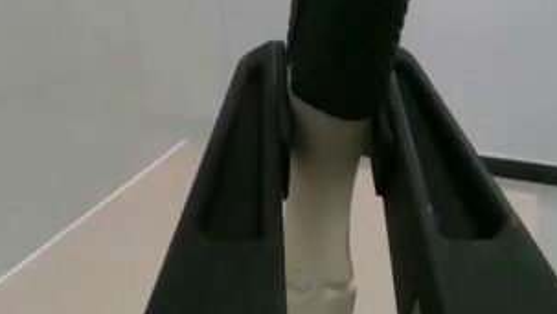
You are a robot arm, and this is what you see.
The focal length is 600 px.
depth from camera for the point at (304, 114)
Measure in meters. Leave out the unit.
0.102
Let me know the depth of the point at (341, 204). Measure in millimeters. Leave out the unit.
114
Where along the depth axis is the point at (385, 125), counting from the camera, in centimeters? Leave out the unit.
9.8
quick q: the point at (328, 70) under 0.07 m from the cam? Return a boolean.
false
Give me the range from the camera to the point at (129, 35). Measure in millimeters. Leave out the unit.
818
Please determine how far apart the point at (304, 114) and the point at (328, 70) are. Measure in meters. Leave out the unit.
0.011
